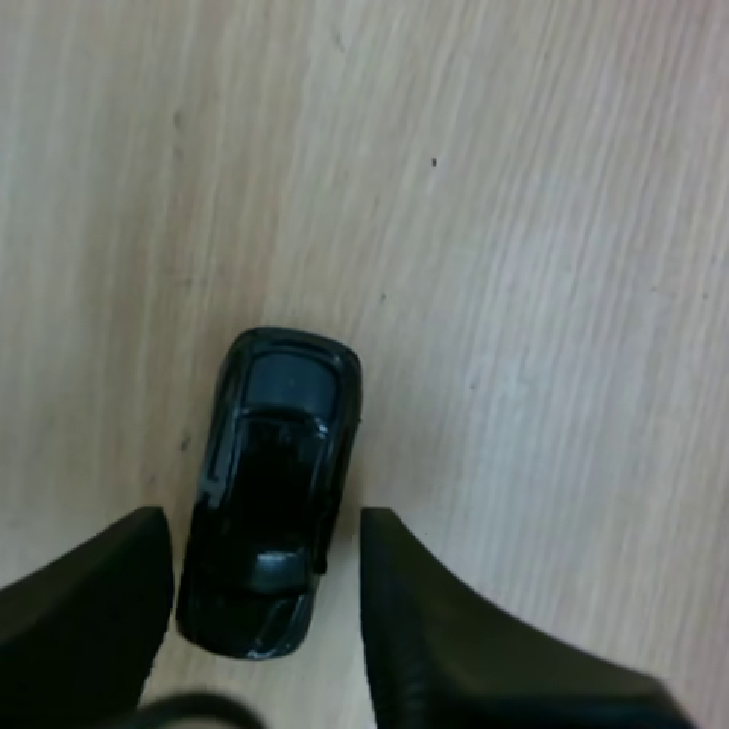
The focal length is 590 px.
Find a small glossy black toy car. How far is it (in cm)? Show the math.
Pixel: (289, 386)
Opposite edges: (241, 656), (301, 332)
Span in the image = √((301 - 241)² + (656 - 332)²) = 330 px
Actual span ≈ 6.6 cm
Depth = focal length × actual span / span in the image = 590 × 6.6 / 330 = 11.8 cm
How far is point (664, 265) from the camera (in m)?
0.13
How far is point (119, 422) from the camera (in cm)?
12.4
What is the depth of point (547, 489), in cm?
13.4
